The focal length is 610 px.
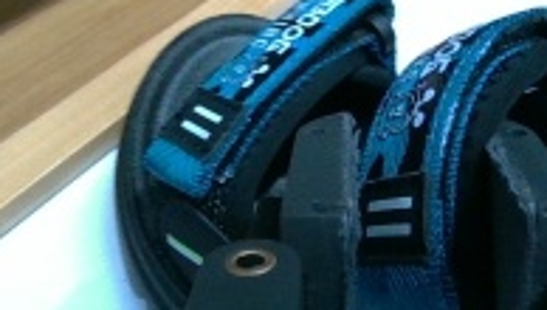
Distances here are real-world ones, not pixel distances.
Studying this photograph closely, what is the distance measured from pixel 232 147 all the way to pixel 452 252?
0.06 metres

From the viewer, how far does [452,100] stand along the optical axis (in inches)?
3.68

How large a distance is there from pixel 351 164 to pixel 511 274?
27mm

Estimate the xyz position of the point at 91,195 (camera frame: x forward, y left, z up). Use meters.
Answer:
(0.188, 0.052, -0.012)

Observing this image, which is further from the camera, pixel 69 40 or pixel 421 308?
pixel 69 40

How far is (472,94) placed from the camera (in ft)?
0.31

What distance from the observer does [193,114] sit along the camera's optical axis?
141 millimetres

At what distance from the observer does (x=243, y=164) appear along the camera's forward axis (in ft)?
0.43

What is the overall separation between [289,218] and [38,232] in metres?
0.12

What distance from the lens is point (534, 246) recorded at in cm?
7.3

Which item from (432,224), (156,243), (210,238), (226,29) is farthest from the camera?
(226,29)

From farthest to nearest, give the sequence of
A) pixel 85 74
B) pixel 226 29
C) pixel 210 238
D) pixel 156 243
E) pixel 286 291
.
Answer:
pixel 85 74, pixel 226 29, pixel 156 243, pixel 210 238, pixel 286 291

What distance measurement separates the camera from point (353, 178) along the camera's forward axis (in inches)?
3.41

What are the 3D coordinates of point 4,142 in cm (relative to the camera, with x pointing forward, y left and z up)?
(19.2, 7.8, 0.4)

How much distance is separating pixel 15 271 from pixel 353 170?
0.12 metres

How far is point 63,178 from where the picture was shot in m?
0.19

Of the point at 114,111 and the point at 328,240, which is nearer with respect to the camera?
the point at 328,240

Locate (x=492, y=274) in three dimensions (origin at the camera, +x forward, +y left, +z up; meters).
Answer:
(0.090, -0.033, -0.018)

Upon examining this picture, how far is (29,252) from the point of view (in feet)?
0.58

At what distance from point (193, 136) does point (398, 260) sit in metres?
0.06

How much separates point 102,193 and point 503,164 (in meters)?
0.13

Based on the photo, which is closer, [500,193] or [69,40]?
[500,193]

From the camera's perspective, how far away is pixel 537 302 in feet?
0.24
